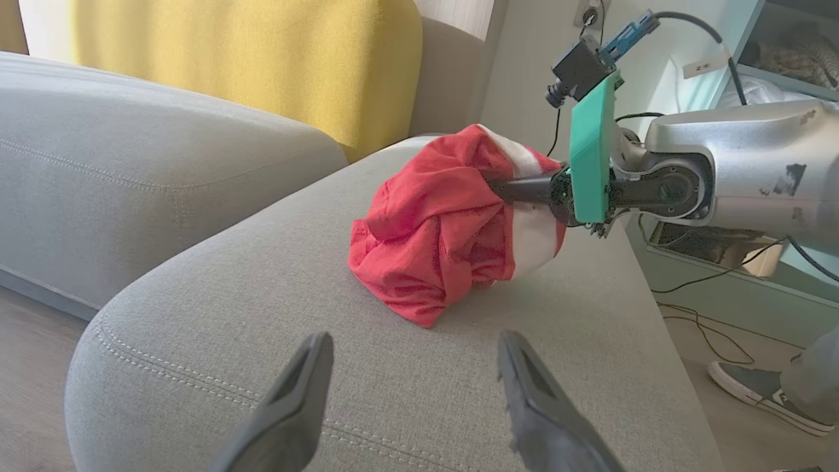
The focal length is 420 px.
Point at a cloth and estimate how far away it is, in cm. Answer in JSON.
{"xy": [442, 240], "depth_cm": 31.6}
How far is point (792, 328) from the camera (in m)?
1.311
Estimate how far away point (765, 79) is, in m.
1.063
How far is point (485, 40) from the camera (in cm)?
121.8
